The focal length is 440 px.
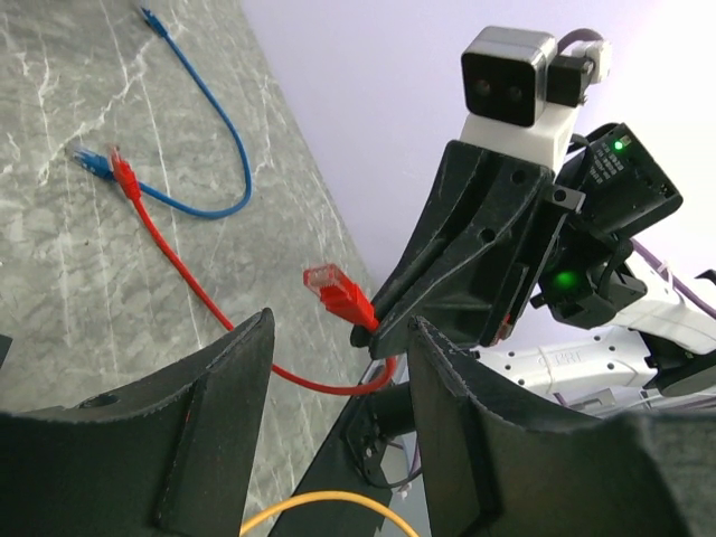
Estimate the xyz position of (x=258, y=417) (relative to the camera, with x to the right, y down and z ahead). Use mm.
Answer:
(-29, 44, 130)

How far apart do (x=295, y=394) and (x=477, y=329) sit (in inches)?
10.50

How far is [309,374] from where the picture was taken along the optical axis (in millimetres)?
487

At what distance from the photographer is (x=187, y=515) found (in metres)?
0.078

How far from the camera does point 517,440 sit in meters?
0.048

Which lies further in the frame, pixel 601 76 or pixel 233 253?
pixel 233 253

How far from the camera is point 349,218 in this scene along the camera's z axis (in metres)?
0.816

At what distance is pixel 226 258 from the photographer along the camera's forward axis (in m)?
0.434

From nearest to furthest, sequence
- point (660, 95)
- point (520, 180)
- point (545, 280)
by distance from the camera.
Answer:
point (520, 180) → point (545, 280) → point (660, 95)

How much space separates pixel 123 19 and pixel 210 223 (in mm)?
225

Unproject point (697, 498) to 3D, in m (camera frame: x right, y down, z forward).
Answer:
(0.023, 0.015, 0.029)

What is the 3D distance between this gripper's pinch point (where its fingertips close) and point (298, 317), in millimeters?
373

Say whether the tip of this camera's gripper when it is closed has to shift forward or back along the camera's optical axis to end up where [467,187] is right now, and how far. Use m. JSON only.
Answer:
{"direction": "forward", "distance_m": 0.077}

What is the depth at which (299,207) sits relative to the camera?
0.647 m

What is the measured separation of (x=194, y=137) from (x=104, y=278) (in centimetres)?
22.5

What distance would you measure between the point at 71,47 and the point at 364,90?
0.493m

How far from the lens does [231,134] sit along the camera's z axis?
54.5 centimetres

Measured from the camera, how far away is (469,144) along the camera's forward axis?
0.231m

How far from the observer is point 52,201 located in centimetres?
28.6

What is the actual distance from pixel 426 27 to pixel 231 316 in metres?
0.586

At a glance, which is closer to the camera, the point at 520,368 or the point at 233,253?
the point at 233,253

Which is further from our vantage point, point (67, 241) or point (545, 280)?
point (545, 280)

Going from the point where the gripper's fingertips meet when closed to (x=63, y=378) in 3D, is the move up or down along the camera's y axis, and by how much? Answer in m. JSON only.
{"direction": "down", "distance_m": 0.044}

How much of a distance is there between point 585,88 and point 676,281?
0.897 ft

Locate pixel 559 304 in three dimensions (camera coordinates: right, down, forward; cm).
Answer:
(15.2, 2.5, 32.5)

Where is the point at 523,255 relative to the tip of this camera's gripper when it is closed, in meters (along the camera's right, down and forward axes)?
(0.096, -0.026, 0.087)

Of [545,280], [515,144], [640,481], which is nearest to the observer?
[640,481]
